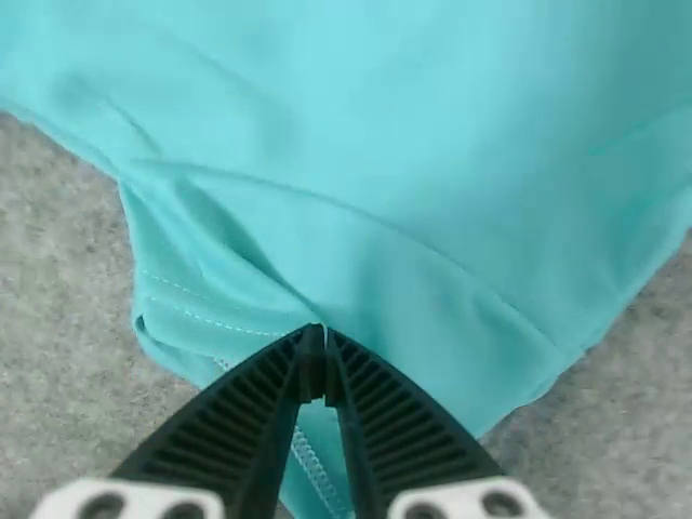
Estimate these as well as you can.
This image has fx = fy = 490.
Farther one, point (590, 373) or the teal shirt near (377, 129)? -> Point (590, 373), I'd say.
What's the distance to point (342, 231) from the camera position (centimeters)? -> I'd say 14 cm.
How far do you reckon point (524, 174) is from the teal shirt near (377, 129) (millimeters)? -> Straight line: 45 mm.
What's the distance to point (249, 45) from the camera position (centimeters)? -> 14 cm, roughly.
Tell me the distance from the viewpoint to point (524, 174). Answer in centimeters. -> 14 cm, roughly.
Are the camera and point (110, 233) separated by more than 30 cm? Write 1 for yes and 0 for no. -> 0
